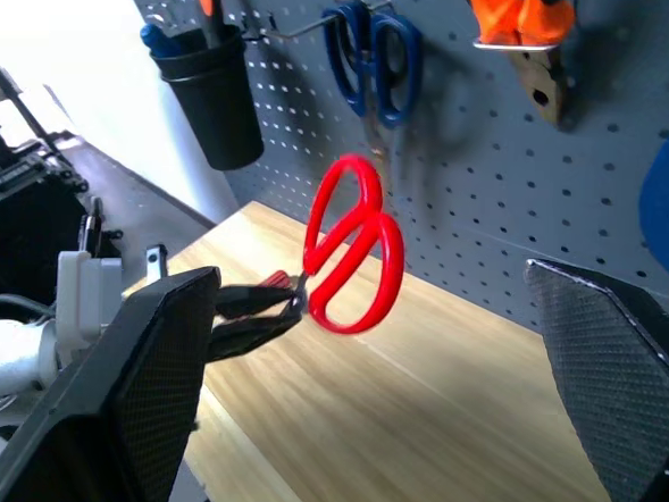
- How far off is the spot at (7,391) from whoever took this picture?
(A) 25.6 cm (B) 13.0 cm
- A
- From the camera's viewpoint, is the spot at (594,453) closer in than the spot at (316,133)?
(A) No (B) Yes
- B
- Checking: how far is the spot at (235,251) from my camera right now?
(A) 115.9 cm (B) 66.2 cm (C) 202.9 cm
- B
- Is the spot at (450,207) at less than 18 cm from the camera?
(A) No (B) Yes
- A
- Estimate the real-world distance between the spot at (235,251) and the spot at (7,391).
(A) 41.7 cm (B) 24.9 cm
- A
- What's the straight distance from the spot at (316,133) over to the spot at (573,311)?
(A) 23.9 cm (B) 41.3 cm
- B
- depth from camera for the spot at (573,311)
(A) 17.0 cm (B) 8.5 cm
- B
